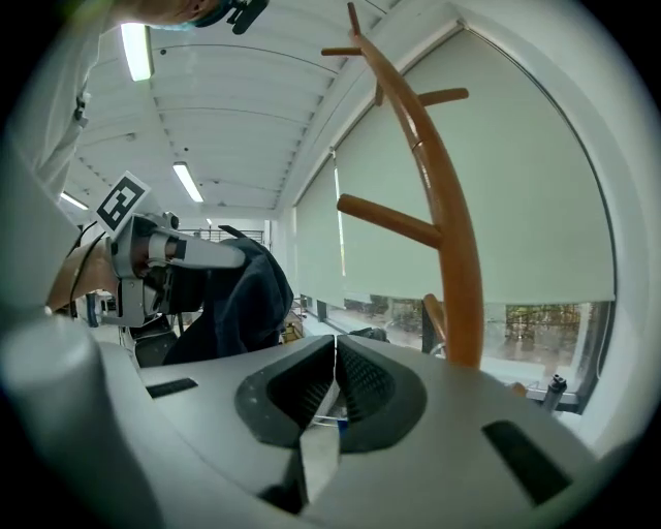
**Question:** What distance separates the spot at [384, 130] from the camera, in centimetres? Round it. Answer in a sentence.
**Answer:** The camera sees the spot at [384, 130] at a depth of 95 cm.

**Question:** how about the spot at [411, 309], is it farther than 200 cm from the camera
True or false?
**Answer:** False.

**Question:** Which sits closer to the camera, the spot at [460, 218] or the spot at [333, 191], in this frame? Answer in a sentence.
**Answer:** The spot at [460, 218] and the spot at [333, 191] differ in depth, and the closer of them is the spot at [460, 218].

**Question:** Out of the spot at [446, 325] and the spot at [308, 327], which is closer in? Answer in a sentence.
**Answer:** Weighing the spot at [446, 325] against the spot at [308, 327] for camera distance, the nearer is the spot at [446, 325].

